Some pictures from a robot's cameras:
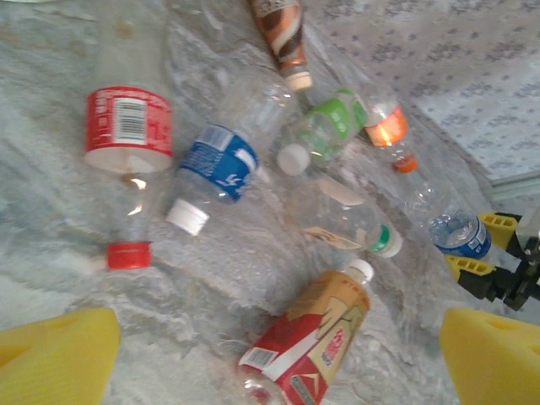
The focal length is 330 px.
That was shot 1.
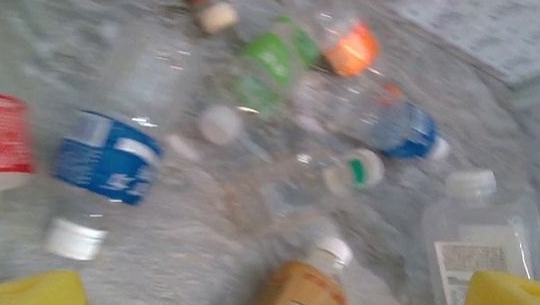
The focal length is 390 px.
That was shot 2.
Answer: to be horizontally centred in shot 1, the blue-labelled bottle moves left.
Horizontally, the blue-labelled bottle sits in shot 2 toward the left.
